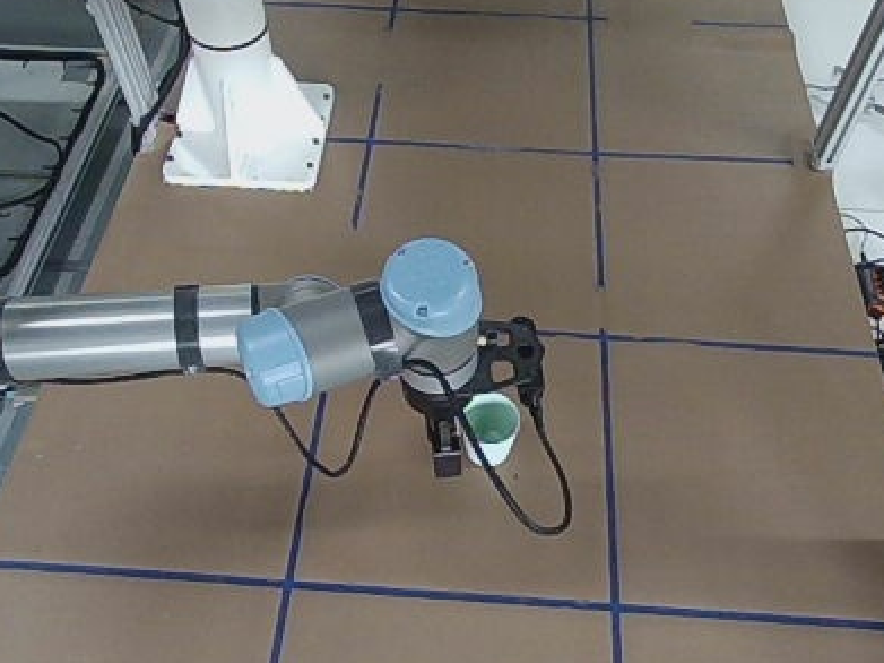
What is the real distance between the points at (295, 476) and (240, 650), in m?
0.23
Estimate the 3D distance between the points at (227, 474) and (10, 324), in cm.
44.4
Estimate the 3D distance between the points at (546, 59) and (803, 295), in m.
0.69
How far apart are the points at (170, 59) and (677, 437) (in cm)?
99.3
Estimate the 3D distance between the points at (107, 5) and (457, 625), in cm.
103.5
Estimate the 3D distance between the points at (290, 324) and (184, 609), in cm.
53.3
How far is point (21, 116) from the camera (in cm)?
258.1
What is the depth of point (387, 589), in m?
1.02
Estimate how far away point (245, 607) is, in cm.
100.9
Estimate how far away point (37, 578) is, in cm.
102.8
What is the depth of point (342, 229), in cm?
135.8
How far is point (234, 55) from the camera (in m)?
1.28
